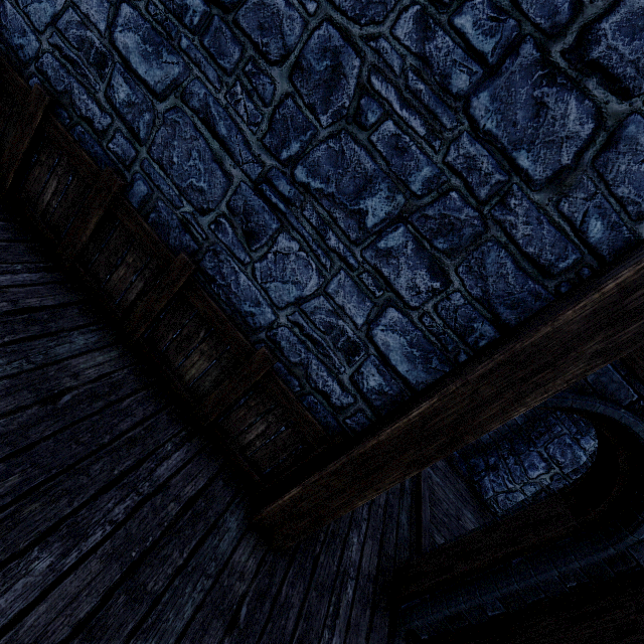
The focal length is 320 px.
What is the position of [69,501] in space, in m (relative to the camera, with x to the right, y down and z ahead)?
(-1.56, 1.11, 2.00)

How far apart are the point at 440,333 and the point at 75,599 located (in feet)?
8.65

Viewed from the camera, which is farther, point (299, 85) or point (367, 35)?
point (299, 85)

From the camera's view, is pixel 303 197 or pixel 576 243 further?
pixel 303 197

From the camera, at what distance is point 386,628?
310 centimetres

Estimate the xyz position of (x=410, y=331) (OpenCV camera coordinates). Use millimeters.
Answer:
(629, 68, 2299)

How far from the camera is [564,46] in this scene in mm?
1746

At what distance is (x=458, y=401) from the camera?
80.4 inches

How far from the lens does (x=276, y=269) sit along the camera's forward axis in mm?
2490

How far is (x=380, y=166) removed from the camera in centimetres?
213

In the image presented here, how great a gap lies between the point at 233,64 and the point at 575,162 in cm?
228

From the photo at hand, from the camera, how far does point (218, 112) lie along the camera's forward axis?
236 cm

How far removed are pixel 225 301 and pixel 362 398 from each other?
1.37 m

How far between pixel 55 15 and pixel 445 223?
3.47 m

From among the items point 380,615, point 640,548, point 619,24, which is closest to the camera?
point 619,24

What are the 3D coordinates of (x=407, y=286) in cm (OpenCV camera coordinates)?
(59, -25, 224)

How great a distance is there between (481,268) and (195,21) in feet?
8.60

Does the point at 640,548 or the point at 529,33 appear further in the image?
the point at 640,548

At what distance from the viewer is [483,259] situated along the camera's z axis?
207cm

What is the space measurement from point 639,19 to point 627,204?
0.90 metres

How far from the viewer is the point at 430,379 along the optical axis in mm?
2330

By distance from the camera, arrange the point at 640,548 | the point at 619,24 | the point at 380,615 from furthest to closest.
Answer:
the point at 380,615, the point at 640,548, the point at 619,24

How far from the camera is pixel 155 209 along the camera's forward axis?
2.68 meters
